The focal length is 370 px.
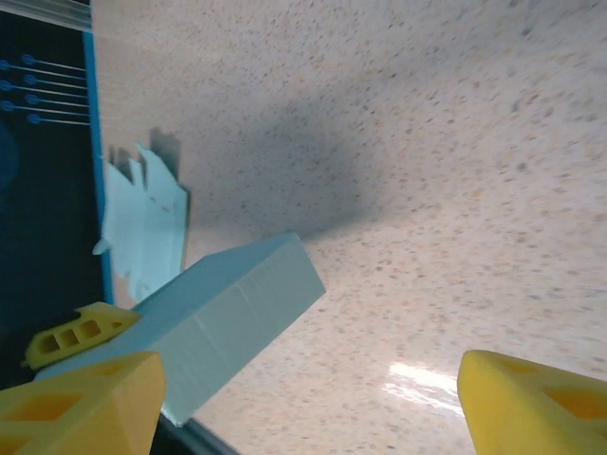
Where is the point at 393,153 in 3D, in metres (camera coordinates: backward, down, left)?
(-0.247, -0.052, -0.059)

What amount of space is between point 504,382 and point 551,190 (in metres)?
0.15

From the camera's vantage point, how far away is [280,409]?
358 millimetres

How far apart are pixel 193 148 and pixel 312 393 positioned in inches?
11.95

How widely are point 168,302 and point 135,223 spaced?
41.4 cm

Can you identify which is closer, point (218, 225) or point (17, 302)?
point (218, 225)

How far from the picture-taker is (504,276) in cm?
20.3

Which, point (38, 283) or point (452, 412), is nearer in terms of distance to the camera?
point (452, 412)

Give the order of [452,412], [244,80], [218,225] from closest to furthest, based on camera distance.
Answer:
[452,412]
[244,80]
[218,225]

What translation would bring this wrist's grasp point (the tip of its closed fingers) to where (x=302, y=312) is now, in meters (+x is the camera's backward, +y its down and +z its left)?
(-0.111, 0.010, 0.003)

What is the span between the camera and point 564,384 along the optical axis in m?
0.07

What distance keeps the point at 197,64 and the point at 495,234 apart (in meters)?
0.37

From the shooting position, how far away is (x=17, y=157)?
68.6 centimetres

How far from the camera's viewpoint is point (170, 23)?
46.1 centimetres

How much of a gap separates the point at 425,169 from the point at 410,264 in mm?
63

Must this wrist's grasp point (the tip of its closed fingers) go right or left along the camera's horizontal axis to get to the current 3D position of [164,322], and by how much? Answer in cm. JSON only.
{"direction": "left", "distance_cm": 7.0}

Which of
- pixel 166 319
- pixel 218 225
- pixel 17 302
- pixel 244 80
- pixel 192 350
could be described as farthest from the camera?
pixel 17 302

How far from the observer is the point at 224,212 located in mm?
404

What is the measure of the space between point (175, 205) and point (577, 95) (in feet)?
1.41

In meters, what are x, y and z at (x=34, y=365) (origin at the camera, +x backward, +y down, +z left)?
(-0.216, 0.079, 0.159)

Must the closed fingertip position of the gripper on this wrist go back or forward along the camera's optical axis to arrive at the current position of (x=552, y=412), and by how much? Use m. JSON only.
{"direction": "back", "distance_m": 0.032}

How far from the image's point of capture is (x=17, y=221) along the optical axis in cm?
68.6

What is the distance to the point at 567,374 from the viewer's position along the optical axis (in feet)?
0.24

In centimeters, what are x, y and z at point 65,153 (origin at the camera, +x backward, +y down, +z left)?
(-74.0, -15.7, 48.1)

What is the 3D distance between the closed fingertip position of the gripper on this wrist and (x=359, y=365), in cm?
20.4

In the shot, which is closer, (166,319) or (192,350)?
(192,350)

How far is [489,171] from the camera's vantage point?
204 millimetres
